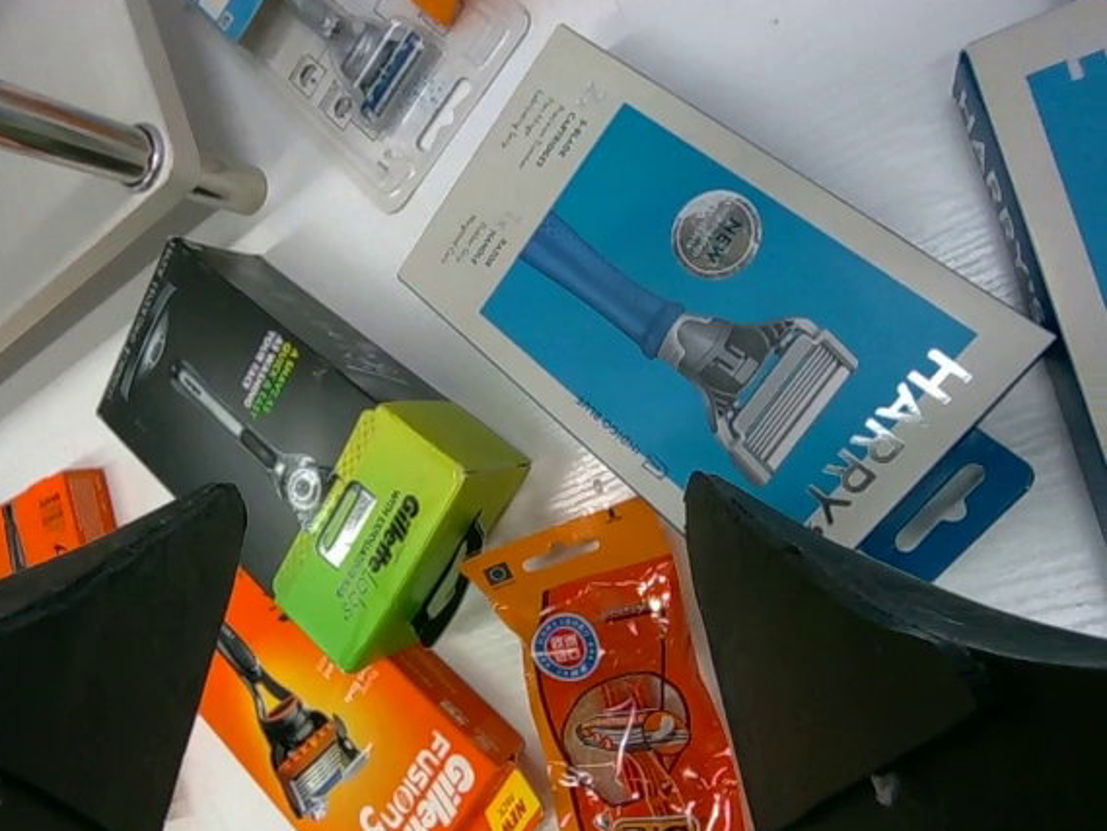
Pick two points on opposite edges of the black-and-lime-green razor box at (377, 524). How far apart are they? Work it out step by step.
Actual size ≈ 5.8 cm
Edge pixels: (326, 497), (458, 568)
Apparent size = √((458 - 326)² + (568 - 497)²) = 150 px
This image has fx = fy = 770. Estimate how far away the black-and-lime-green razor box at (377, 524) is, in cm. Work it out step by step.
Distance from the camera = focal length · actual size / apparent size = 770 · 5.8 / 150 = 29.8 cm
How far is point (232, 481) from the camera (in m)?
0.32
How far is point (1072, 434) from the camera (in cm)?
22.9
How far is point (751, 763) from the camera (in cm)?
11.3
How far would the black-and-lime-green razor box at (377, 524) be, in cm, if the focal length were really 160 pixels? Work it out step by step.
Distance from the camera = focal length · actual size / apparent size = 160 · 5.8 / 150 = 6.2 cm
